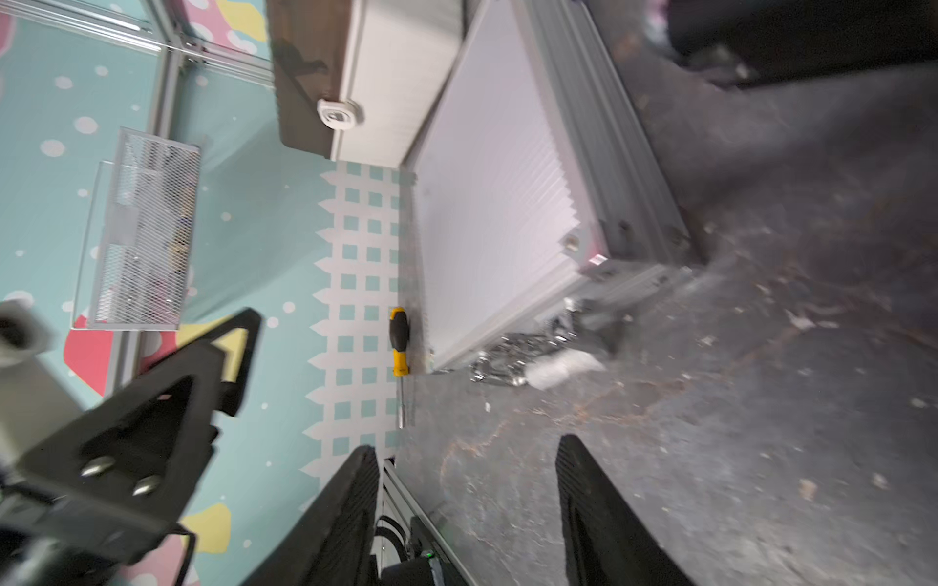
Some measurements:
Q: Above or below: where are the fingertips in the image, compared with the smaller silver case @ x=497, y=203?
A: Below.
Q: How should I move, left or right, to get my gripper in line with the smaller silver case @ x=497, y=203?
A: Right.
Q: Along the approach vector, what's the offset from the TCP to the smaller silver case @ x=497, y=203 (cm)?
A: 13.1 centimeters.
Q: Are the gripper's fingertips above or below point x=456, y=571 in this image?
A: Above.
